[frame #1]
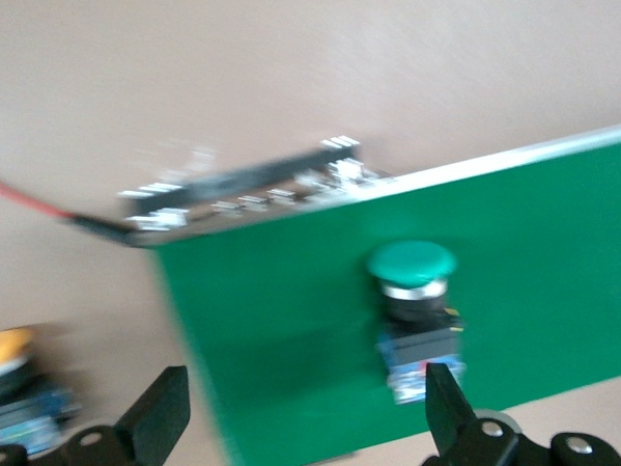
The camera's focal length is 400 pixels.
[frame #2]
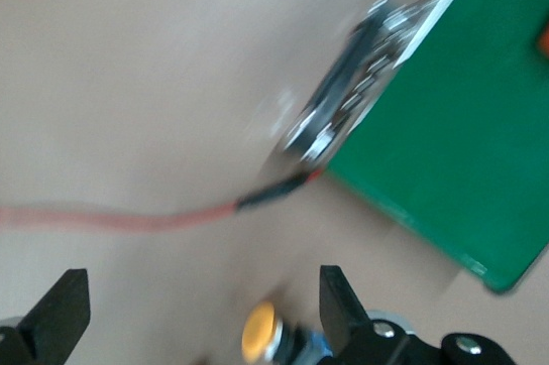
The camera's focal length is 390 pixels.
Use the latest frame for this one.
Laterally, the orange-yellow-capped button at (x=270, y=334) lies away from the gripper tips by four centimetres to the right.
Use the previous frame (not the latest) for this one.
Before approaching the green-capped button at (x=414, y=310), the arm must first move five centimetres to the right and one centimetre up.
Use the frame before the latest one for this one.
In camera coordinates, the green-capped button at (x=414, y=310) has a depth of twenty centimetres.
